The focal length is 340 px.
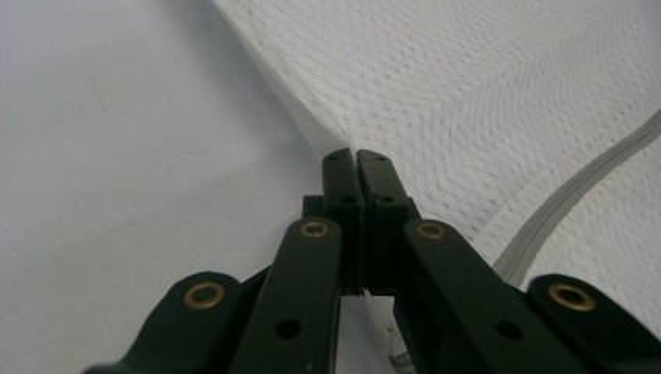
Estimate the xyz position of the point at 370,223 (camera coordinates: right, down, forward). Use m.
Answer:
(0.010, 0.009, 0.084)

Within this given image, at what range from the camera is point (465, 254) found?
2.68 inches

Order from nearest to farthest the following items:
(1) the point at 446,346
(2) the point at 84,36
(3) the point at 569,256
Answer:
1. (1) the point at 446,346
2. (2) the point at 84,36
3. (3) the point at 569,256

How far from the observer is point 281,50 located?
5.44 inches

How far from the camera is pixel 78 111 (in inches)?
4.27

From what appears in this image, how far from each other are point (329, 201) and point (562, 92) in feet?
0.620

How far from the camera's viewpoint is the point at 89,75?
0.114 m

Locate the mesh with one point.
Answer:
(312, 133)

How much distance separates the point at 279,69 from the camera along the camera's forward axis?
12.7 cm

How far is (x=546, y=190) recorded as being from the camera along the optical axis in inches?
6.62

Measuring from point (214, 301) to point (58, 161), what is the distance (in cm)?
8.1

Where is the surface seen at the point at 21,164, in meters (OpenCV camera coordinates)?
(-0.091, -0.007, 0.099)

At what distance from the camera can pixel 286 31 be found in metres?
0.148

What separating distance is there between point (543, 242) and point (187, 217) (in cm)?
15.0

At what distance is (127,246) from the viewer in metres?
0.100

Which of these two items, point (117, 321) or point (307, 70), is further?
point (307, 70)

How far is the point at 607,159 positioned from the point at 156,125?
227 mm

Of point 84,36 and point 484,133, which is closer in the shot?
point 84,36
